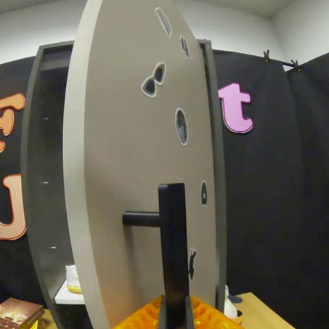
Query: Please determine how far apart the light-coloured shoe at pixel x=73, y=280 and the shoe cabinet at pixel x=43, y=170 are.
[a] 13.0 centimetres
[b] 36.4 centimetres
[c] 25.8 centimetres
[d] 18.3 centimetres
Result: [c]
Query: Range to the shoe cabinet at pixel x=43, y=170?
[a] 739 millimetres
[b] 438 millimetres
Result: [b]
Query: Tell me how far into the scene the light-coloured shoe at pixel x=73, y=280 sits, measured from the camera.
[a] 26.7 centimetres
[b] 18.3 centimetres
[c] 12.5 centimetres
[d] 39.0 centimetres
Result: [d]
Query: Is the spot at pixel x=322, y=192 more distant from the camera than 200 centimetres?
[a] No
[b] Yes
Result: [a]
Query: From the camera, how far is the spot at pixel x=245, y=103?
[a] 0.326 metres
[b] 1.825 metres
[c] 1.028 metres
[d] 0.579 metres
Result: [c]
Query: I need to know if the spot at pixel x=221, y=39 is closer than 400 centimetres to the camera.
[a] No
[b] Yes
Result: [b]
